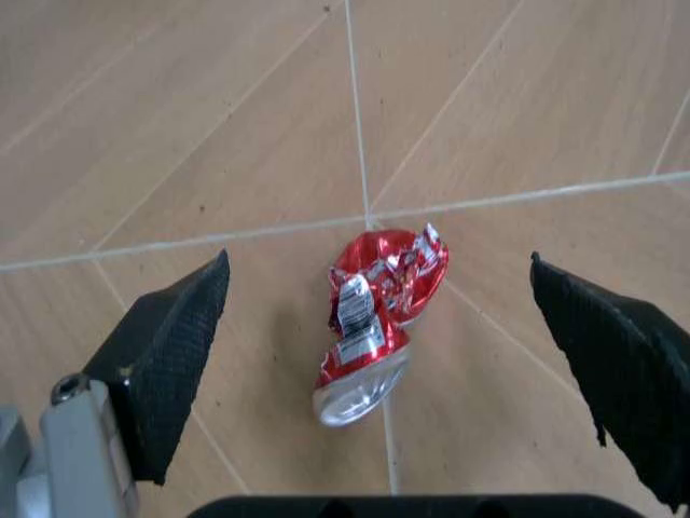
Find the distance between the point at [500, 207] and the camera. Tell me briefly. 245 millimetres, roughly.
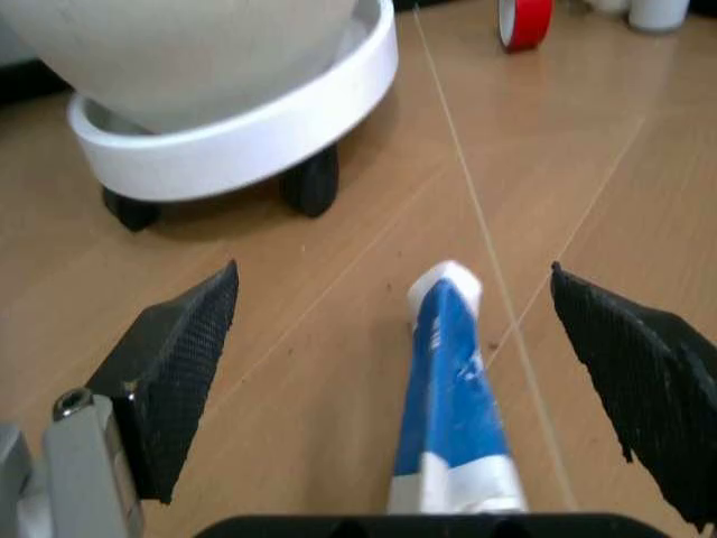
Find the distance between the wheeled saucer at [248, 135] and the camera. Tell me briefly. 321 millimetres, roughly.
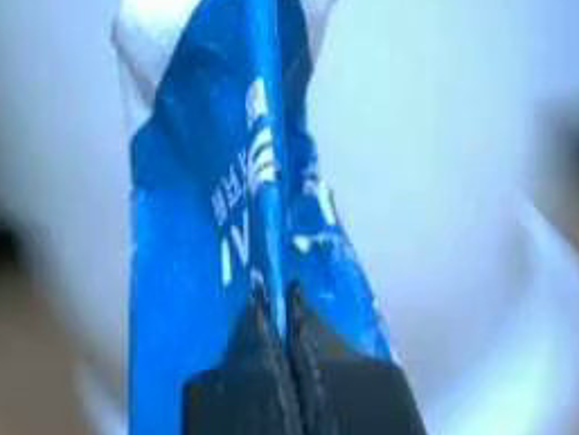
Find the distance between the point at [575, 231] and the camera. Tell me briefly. 742 millimetres, roughly.
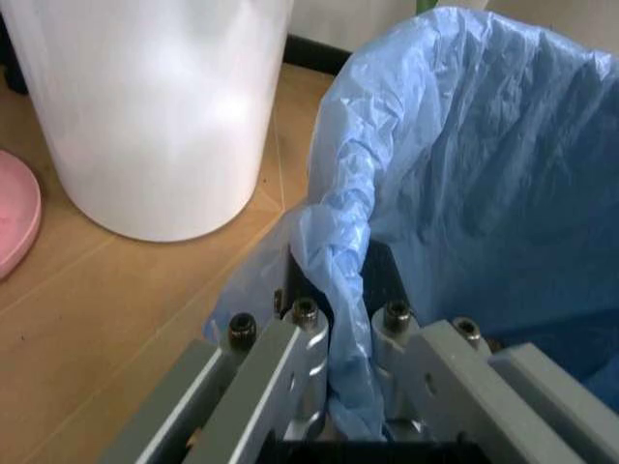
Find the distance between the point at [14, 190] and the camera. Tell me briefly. 430 millimetres, roughly.
